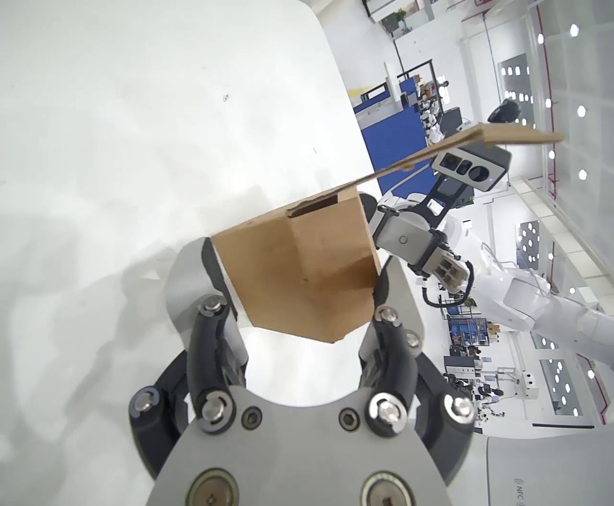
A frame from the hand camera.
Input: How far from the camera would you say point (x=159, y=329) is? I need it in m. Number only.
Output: 0.127
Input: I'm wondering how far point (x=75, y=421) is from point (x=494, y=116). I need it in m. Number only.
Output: 2.705
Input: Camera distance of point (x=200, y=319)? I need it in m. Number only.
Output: 0.078
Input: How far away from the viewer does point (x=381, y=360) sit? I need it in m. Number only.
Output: 0.075
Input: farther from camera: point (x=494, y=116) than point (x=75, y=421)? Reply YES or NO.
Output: YES
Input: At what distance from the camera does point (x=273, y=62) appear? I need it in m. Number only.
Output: 0.282
